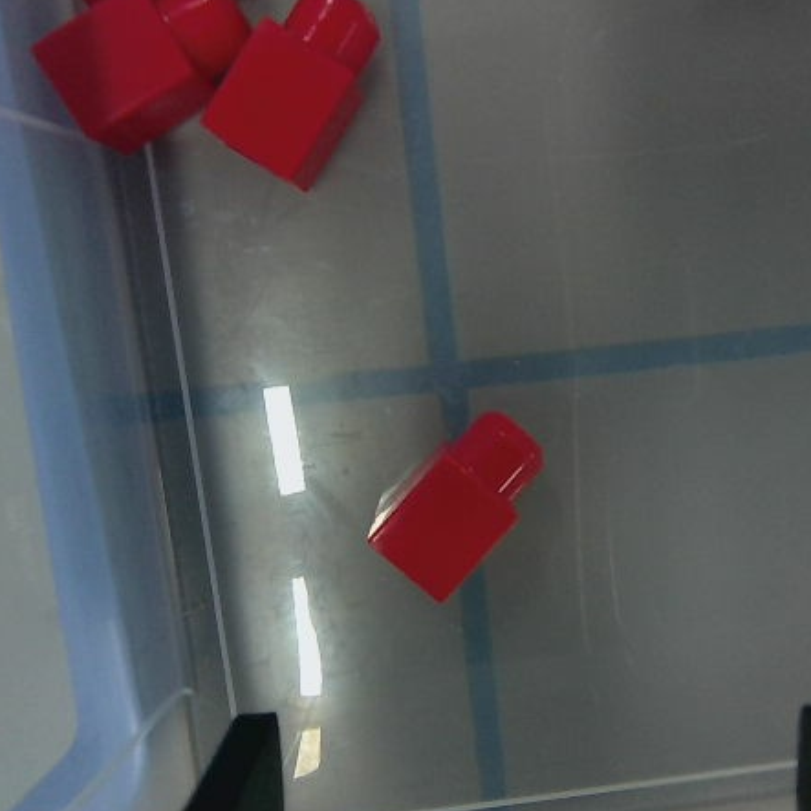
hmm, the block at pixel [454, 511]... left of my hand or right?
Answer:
The answer is left.
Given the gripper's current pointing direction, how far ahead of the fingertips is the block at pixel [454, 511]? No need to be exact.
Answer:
Roughly 0.10 m ahead of the tips.
